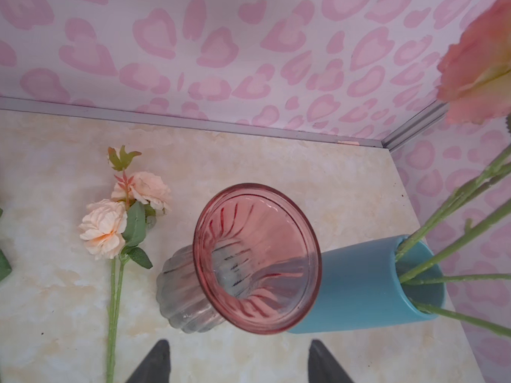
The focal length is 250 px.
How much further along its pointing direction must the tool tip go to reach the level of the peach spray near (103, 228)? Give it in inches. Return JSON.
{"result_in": 7.8}

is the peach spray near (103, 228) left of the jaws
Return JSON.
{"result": true}

